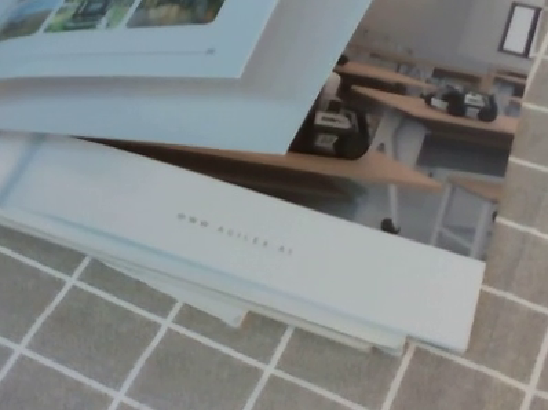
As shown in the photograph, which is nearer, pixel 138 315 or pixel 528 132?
pixel 138 315

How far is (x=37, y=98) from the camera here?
0.379 m

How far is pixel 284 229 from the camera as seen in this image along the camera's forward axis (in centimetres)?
37.3

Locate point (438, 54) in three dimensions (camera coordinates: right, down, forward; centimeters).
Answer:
(8.4, -7.7, 44.3)

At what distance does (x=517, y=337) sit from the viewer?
35.3cm

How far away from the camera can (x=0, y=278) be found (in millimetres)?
363

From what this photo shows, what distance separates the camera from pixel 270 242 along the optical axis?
36.9cm

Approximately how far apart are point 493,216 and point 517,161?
0.140ft

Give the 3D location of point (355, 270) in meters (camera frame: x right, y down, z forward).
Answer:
(0.035, 0.028, 0.362)

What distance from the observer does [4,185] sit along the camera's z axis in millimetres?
389

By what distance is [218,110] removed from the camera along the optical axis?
334 millimetres

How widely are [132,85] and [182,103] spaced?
0.030 meters

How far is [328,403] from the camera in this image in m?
0.334

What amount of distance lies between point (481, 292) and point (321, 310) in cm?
7.1

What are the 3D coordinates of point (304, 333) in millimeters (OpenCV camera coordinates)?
(13, 55, 353)

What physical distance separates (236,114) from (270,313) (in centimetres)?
8.7

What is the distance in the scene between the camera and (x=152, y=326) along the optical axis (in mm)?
351

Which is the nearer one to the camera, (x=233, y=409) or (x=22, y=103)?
(x=233, y=409)

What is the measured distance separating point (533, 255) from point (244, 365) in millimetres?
139

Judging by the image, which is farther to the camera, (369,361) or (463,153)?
(463,153)

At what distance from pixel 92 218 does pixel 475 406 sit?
0.603ft
